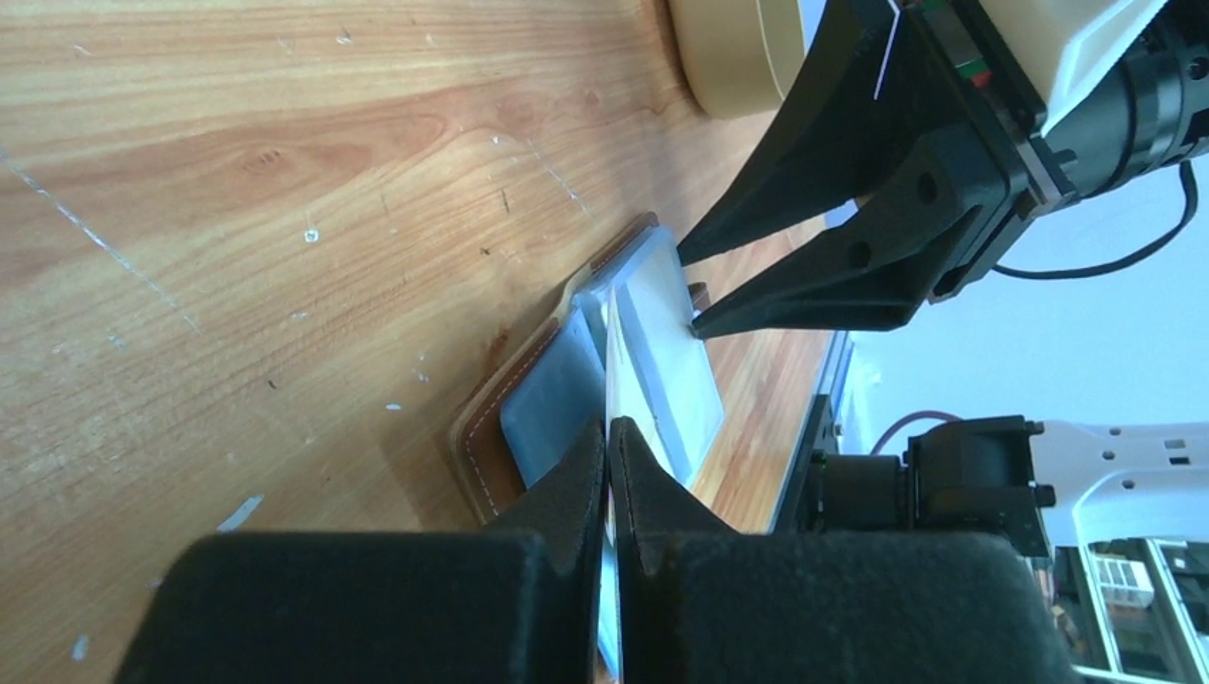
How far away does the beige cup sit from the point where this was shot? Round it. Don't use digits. eleven inches
